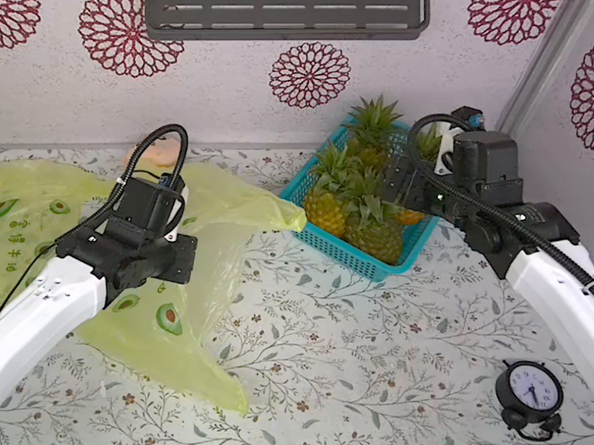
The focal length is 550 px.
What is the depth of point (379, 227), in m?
0.938
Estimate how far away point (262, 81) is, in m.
1.155
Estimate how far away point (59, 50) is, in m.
1.088
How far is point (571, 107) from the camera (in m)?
1.046
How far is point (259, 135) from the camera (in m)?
1.265
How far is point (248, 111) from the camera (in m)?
1.226
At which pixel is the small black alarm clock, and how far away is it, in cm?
(526, 394), 85.8 cm
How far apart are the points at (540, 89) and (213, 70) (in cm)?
67.8
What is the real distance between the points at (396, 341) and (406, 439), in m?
0.163
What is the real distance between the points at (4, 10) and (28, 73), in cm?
14.3
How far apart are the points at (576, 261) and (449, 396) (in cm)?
45.2
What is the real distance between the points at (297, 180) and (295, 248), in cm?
13.2
